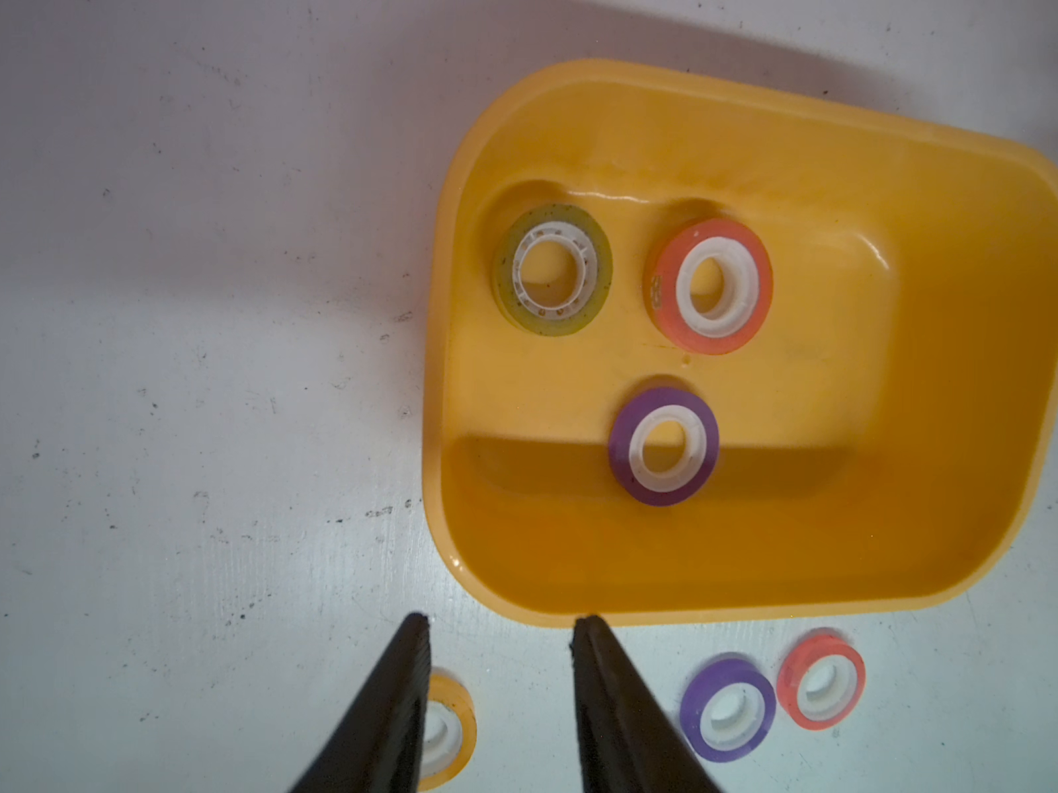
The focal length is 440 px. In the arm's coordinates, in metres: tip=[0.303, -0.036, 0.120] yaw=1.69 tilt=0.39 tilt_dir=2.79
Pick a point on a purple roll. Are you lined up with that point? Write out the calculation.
Purple roll: at (664, 447)
Where the gripper would land: (468, 533)
Offset right in the picture ≈ 0.101 m
Offset up in the picture ≈ 0.010 m
Picture right, in the arm's axes = (cos(yaw), sin(yaw)) = (cos(1.69), sin(1.69)) = (-0.119, 0.993)
Picture up, in the arm's axes = (-sin(yaw), cos(yaw)) = (-0.993, -0.119)
Move = offset right × picture right + offset up × picture up = 0.101 × (-0.119, 0.993) + 0.010 × (-0.993, -0.119) = (-0.022, 0.099) m
Goal = tip + move = (0.303, -0.036) + (-0.022, 0.099) = (0.281, 0.063) m
Length of the move = √((-0.022)² + 0.099²) = 0.101 m
Lined up (within 0.02 m)? 0.101 ≥ 0.02, so no
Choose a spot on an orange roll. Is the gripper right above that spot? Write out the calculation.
Orange roll: at (715, 285)
Where the gripper would land: (468, 533)
Offset right in the picture ≈ 0.121 m
Offset up in the picture ≈ 0.081 m
Picture right, in the arm's axes = (cos(yaw), sin(yaw)) = (cos(1.69), sin(1.69)) = (-0.119, 0.993)
Picture up, in the arm's axes = (-sin(yaw), cos(yaw)) = (-0.993, -0.119)
Move = offset right × picture right + offset up × picture up = 0.121 × (-0.119, 0.993) + 0.081 × (-0.993, -0.119) = (-0.095, 0.111) m
Goal = tip + move = (0.303, -0.036) + (-0.095, 0.111) = (0.208, 0.075) m
Length of the move = √((-0.095)² + 0.111²) = 0.146 m
Lined up (within 0.02 m)? 0.146 ≥ 0.02, so no
